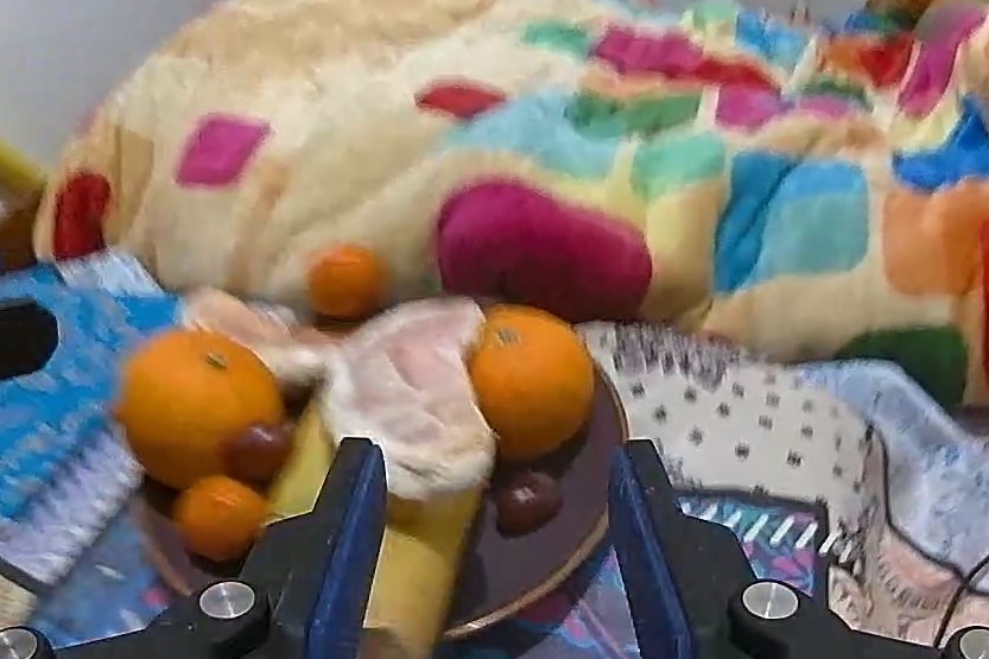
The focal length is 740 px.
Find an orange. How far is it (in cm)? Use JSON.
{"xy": [534, 379], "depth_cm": 26.2}
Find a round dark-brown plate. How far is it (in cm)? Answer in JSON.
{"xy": [508, 572], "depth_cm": 22.7}
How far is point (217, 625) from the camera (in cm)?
7.0
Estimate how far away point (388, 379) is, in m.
0.236
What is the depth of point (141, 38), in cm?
164.0
